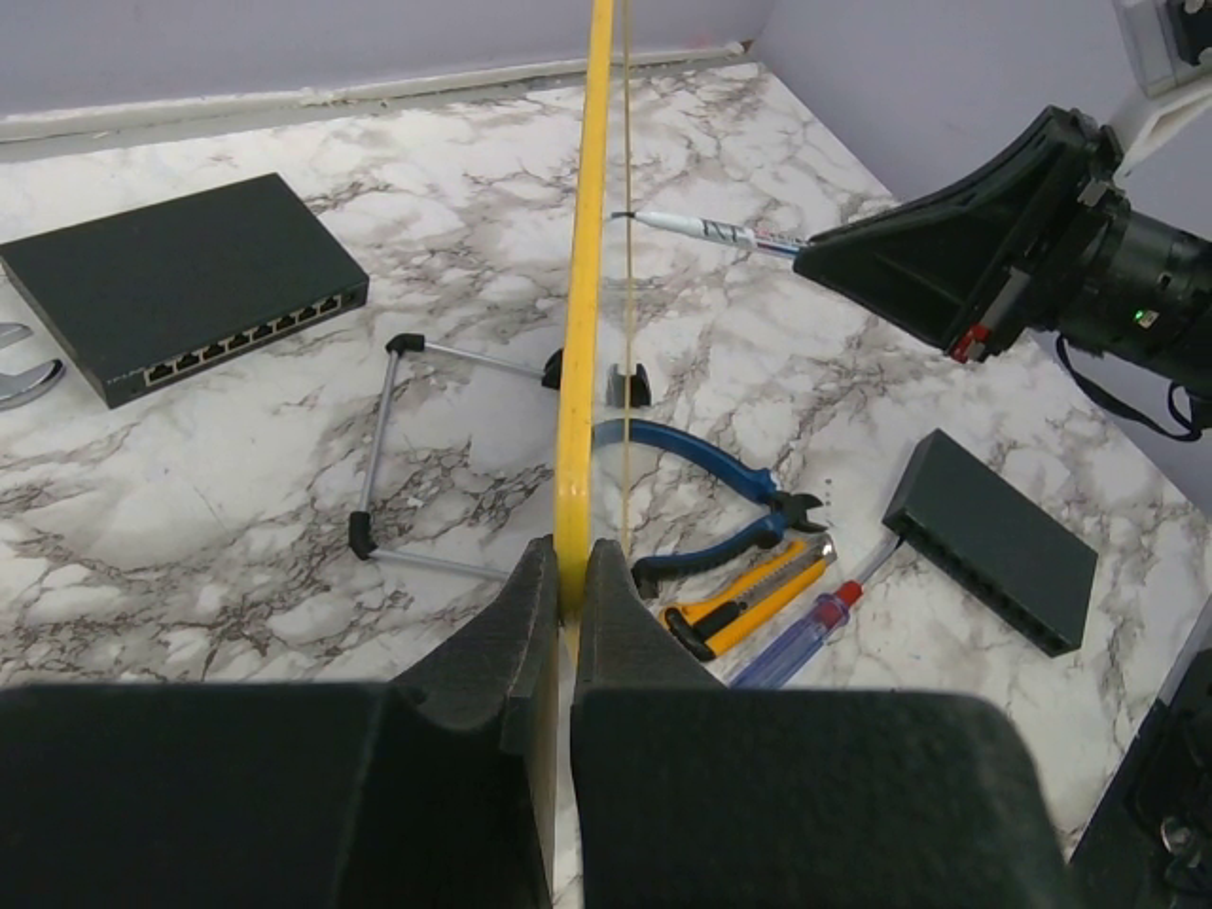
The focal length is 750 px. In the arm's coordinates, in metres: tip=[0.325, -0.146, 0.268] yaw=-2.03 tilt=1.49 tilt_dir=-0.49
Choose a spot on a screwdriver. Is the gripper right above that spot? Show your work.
Screwdriver: pixel (792, 648)
Spot straight below the gripper: (418, 795)
Gap right in the image ≈ 0.205 m
Gap up in the image ≈ 0.093 m
Image right, in the arm's axes = (cos(yaw), sin(yaw)) = (cos(-2.03), sin(-2.03)) = (-0.443, -0.896)
Image up, in the arm's axes = (-sin(yaw), cos(yaw)) = (0.896, -0.443)
Move = gap right × image right + gap up × image up = 0.205 × (-0.443, -0.896) + 0.093 × (0.896, -0.443) = (-0.007, -0.225) m
New position = tip + move = (0.325, -0.146) + (-0.007, -0.225) = (0.318, -0.371) m
Distance to move = √((-0.007)² + (-0.225)²) = 0.225 m
Lined up (within 0.02 m)? 0.225 ≥ 0.02, so no
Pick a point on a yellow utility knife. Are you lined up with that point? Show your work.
Yellow utility knife: pixel (709, 625)
Spot straight below the gripper: (418, 795)
Gap right in the image ≈ 0.146 m
Gap up in the image ≈ 0.097 m
Image right, in the arm's axes = (cos(yaw), sin(yaw)) = (cos(-2.03), sin(-2.03)) = (-0.443, -0.896)
Image up, in the arm's axes = (-sin(yaw), cos(yaw)) = (0.896, -0.443)
Move = gap right × image right + gap up × image up = 0.146 × (-0.443, -0.896) + 0.097 × (0.896, -0.443) = (0.022, -0.174) m
New position = tip + move = (0.325, -0.146) + (0.022, -0.174) = (0.347, -0.320) m
Distance to move = √(0.022² + (-0.174)²) = 0.175 m
Lined up (within 0.02 m)? 0.175 ≥ 0.02, so no
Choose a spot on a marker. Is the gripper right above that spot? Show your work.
Marker: pixel (777, 245)
Spot straight below the gripper: (418, 795)
Gap right in the image ≈ 0.118 m
Gap up in the image ≈ 0.228 m
Image right, in the arm's axes = (cos(yaw), sin(yaw)) = (cos(-2.03), sin(-2.03)) = (-0.443, -0.896)
Image up, in the arm's axes = (-sin(yaw), cos(yaw)) = (0.896, -0.443)
Move = gap right × image right + gap up × image up = 0.118 × (-0.443, -0.896) + 0.228 × (0.896, -0.443) = (0.152, -0.207) m
New position = tip + move = (0.325, -0.146) + (0.152, -0.207) = (0.477, -0.353) m
Distance to move = √(0.152² + (-0.207)²) = 0.257 m
Lined up (within 0.02 m)? 0.257 ≥ 0.02, so no
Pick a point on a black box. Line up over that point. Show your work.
Black box: pixel (154, 294)
Spot straight below the gripper: (418, 795)
Gap right in the image ≈ -0.181 m
Gap up in the image ≈ 0.234 m
Image right, in the arm's axes = (cos(yaw), sin(yaw)) = (cos(-2.03), sin(-2.03)) = (-0.443, -0.896)
Image up, in the arm's axes = (-sin(yaw), cos(yaw)) = (0.896, -0.443)
Move = gap right × image right + gap up × image up = -0.181 × (-0.443, -0.896) + 0.234 × (0.896, -0.443) = (0.290, 0.059) m
New position = tip + move = (0.325, -0.146) + (0.290, 0.059) = (0.615, -0.087) m
Distance to move = √(0.290² + 0.059²) = 0.296 m
Lined up before moving (within 0.02 m)? 0.296 ≥ 0.02, so no
